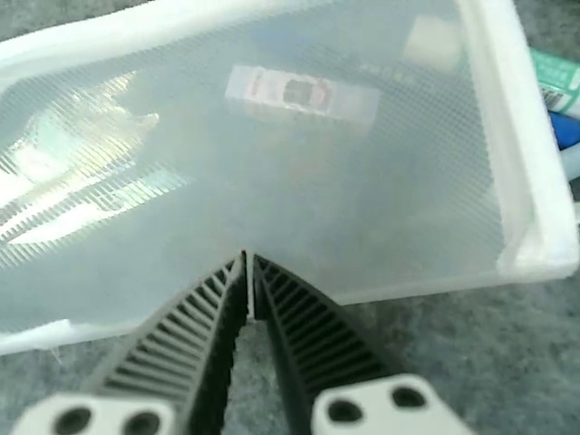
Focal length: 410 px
Camera-to-pouch located at (273, 200) range? Approximately 153 mm
is the point at (556, 75) nearer to camera compared to the point at (295, 361) No
The pale squarish block located at (434, 41) is how far from the camera? Approximately 155 mm
The point at (121, 139) is how far from the camera? Approximately 166 mm
Estimate depth: the point at (379, 170). Approximately 151 mm
Along the viewing direction, how far away is the point at (519, 96)? Approximately 138 mm
